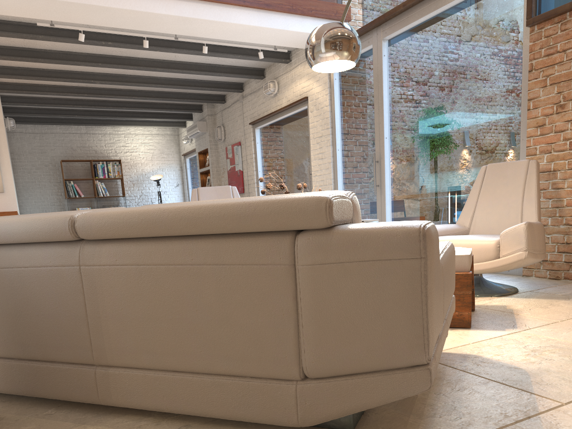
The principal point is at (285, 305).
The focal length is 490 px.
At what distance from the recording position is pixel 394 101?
5601 mm

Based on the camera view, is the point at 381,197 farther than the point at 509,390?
Yes

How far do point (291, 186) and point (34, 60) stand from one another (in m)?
3.98

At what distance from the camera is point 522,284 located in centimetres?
399

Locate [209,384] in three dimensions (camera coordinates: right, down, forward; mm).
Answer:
(-245, 253, 1567)

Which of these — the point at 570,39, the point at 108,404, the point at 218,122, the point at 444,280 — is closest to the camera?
the point at 444,280

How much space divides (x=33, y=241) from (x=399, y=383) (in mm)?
1354

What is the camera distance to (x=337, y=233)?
4.32 feet

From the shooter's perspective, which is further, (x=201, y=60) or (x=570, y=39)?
(x=201, y=60)

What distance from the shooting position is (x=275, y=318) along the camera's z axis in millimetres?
1434

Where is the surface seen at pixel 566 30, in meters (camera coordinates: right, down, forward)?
(2.14, -2.10, 3.71)

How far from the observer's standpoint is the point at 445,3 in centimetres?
471

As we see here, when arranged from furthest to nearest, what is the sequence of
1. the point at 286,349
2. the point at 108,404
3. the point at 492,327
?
the point at 492,327
the point at 108,404
the point at 286,349

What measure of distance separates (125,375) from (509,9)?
14.8ft

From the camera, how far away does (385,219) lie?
5.93m

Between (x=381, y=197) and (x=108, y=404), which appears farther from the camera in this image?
(x=381, y=197)

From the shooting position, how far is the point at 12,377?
192 cm

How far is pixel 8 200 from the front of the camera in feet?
26.9

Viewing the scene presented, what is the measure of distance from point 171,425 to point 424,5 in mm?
5083

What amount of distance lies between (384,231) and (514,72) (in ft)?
12.8

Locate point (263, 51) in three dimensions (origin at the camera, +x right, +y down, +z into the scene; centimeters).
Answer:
(-32, -369, 707)

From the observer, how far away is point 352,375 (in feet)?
4.56

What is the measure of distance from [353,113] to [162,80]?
3.73m
